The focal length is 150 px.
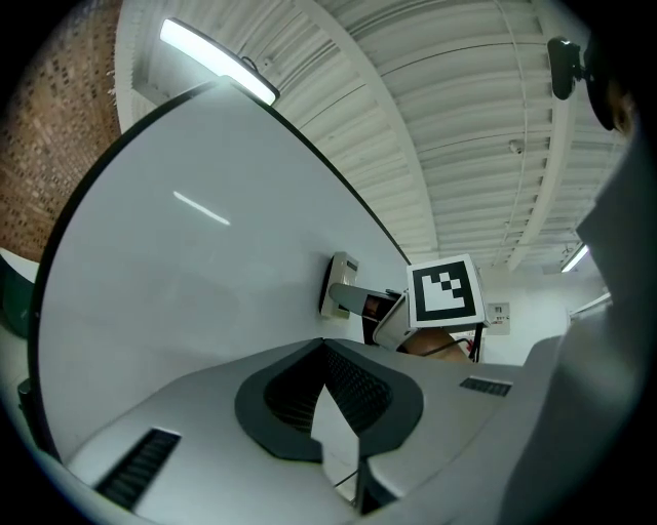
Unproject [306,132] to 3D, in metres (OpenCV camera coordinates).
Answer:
(-0.175, -1.232, 1.319)

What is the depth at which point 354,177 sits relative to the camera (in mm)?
1700

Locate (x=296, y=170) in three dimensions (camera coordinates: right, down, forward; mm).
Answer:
(-53, -164, 277)

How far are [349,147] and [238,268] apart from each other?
1660 millimetres

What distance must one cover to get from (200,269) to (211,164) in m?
0.14

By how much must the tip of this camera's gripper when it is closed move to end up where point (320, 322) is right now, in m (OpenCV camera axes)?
(-0.014, 0.070, 0.163)

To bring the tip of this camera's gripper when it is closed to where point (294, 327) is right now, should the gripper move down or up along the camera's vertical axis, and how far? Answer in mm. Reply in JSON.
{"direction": "down", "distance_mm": 63}

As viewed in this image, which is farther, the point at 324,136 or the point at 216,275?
the point at 324,136

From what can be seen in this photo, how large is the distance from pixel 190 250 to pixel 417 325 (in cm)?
25.3

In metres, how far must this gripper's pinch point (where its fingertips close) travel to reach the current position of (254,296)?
0.14

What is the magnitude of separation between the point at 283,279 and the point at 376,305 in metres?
0.14

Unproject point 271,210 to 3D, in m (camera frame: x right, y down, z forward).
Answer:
(-0.082, -0.070, 0.233)

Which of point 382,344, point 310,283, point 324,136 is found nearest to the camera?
point 382,344

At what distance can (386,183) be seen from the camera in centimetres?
163.6

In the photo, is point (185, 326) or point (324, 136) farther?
point (324, 136)

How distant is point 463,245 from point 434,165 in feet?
5.63

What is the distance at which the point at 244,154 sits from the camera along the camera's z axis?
0.676 ft

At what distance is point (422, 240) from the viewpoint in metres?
2.36

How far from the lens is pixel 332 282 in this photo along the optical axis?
256 mm

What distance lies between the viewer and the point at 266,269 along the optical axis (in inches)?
8.54

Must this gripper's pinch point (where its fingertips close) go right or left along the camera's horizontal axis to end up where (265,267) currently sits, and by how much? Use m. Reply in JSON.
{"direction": "left", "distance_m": 0.092}

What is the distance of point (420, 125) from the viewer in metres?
0.97

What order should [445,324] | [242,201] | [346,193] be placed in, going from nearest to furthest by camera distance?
[445,324], [242,201], [346,193]

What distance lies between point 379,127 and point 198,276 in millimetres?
1635

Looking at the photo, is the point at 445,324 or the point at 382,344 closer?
the point at 445,324

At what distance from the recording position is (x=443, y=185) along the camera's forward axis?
1.39 meters

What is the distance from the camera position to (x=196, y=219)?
0.16m
